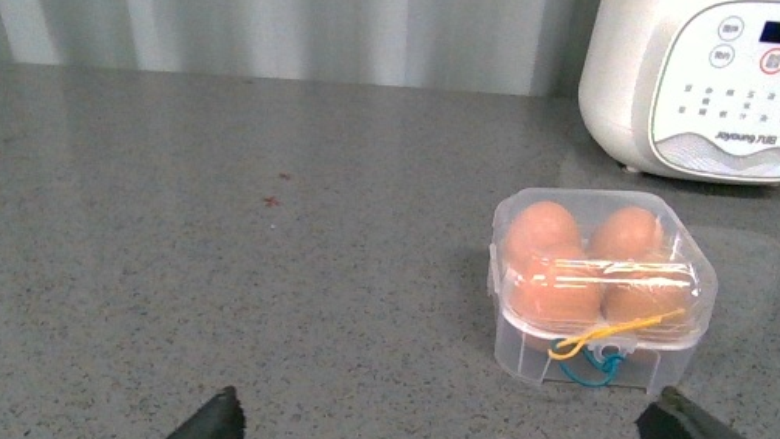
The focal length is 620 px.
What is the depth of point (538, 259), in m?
0.286
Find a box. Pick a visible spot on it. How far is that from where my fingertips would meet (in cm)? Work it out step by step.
Where the fingertips would meet: at (439, 409), depth ≈ 10.2 cm
Box: at (600, 284), depth ≈ 28.3 cm
Forward = object depth − fingertip depth = 28.3 − 10.2 = 18.1 cm
Right of the fingertips ≈ 9.0 cm
Down from the fingertips ≈ -1.9 cm
Straight-line distance = √(forward² + right² + down²) = √(18.1² + 9.0² + (-1.9)²) = 20.3 cm
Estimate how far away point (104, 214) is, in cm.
43.3
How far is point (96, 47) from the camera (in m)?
0.760
